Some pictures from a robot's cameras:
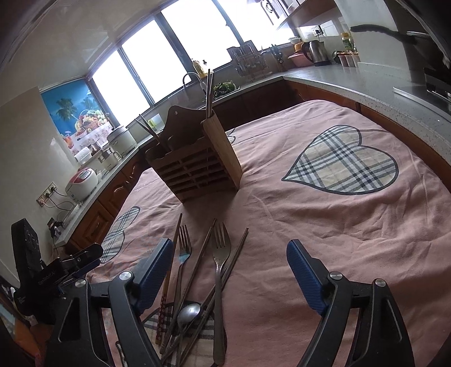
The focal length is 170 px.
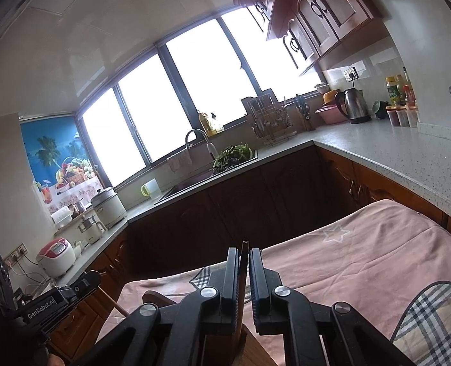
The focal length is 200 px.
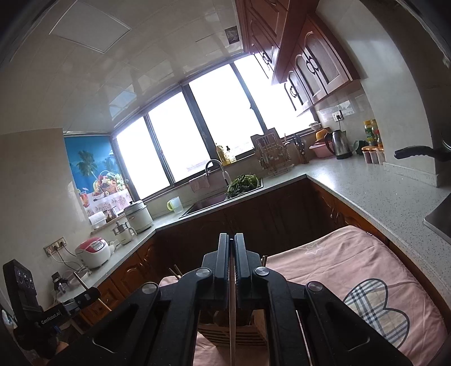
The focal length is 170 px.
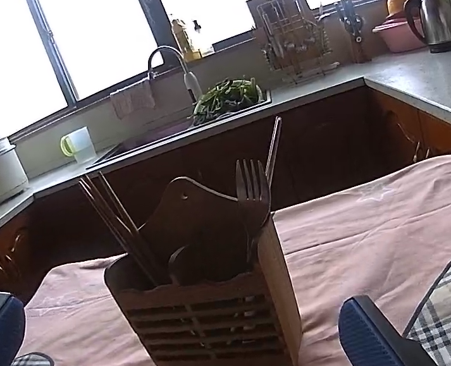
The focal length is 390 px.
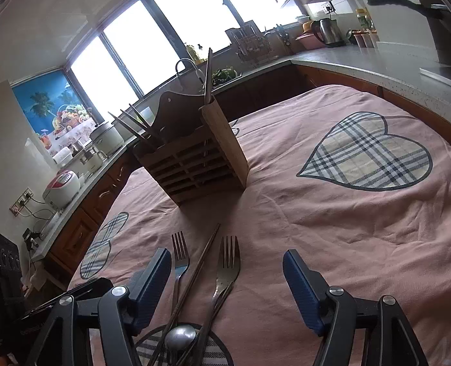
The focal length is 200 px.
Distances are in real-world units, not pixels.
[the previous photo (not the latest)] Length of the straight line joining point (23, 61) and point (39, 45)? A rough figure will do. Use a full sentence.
Point (23, 61) and point (39, 45) sit about 15cm from each other.
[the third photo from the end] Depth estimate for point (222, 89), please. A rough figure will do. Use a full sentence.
The camera sees point (222, 89) at a depth of 184cm.
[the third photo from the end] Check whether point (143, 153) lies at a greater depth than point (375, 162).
Yes.
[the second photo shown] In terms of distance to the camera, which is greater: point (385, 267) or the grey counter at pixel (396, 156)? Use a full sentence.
Between point (385, 267) and the grey counter at pixel (396, 156), the greater distance from the camera belongs to the grey counter at pixel (396, 156).
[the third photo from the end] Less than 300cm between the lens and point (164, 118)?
Yes.
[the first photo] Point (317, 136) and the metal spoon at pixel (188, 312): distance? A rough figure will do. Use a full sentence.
A straight line from point (317, 136) to the metal spoon at pixel (188, 312) would be 38cm long.
